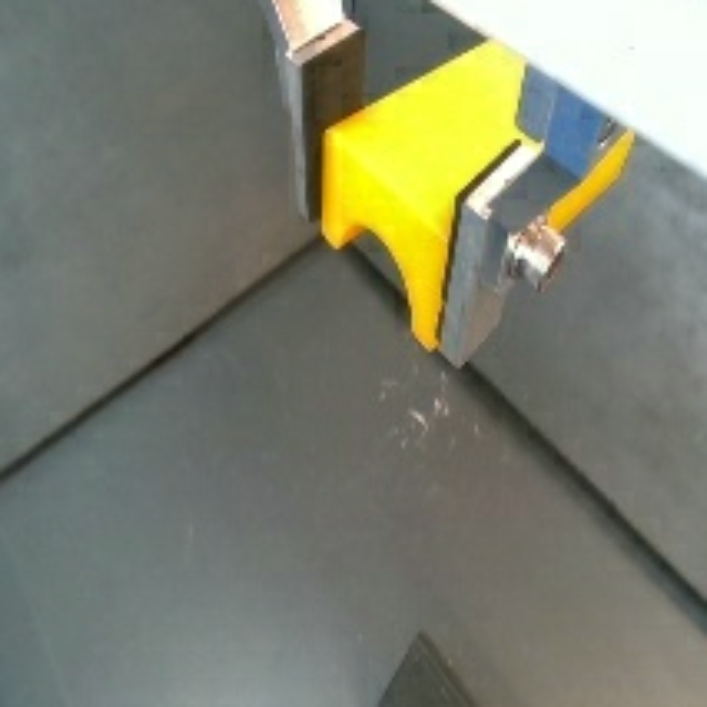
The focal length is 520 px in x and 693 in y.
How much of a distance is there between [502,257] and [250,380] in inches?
9.69

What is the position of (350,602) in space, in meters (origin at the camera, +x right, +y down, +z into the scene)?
(-0.002, 0.095, 0.261)

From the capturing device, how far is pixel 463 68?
16.7cm

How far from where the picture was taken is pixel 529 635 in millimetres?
252

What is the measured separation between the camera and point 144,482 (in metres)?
0.29

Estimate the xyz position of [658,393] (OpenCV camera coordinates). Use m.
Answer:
(0.158, 0.016, 0.266)

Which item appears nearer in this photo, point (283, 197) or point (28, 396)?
point (28, 396)

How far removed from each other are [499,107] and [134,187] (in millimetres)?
244

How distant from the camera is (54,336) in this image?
0.30m

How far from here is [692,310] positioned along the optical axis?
26.1cm

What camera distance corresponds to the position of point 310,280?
1.222 ft

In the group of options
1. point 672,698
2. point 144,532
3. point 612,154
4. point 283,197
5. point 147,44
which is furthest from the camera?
point 283,197

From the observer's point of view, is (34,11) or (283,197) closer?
(34,11)

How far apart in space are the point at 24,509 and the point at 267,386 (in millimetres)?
143

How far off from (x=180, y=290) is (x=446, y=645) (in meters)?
0.22

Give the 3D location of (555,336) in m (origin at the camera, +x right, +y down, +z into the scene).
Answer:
(0.116, -0.007, 0.295)

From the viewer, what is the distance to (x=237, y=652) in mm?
250

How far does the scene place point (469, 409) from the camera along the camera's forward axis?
1.040 ft

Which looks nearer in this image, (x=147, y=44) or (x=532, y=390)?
(x=532, y=390)

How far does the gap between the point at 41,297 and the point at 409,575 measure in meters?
0.24

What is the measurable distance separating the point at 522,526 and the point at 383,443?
85 millimetres

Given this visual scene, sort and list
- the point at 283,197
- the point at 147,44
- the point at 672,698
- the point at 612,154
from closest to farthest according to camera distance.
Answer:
1. the point at 612,154
2. the point at 672,698
3. the point at 147,44
4. the point at 283,197

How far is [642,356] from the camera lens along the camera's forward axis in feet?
0.89
